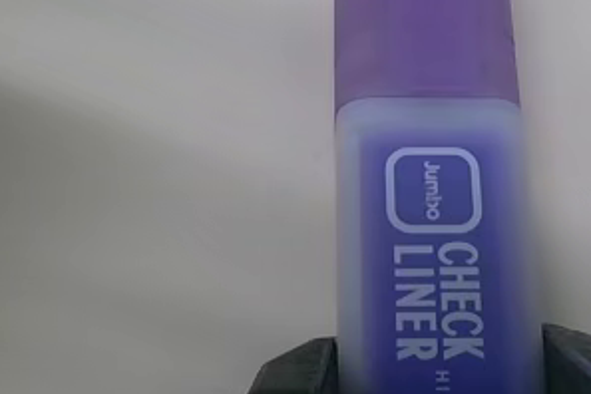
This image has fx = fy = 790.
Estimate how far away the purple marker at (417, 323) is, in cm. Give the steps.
Actual span: about 2.3 cm
Edges: (339, 323), (540, 323)
Span in the image = 540 - 339 = 201 px
Distance from the camera = focal length * actual span / span in the image = 790 * 2.3 / 201 = 9.0 cm
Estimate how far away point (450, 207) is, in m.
0.093
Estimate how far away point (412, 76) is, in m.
0.098
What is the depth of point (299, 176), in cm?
12.2
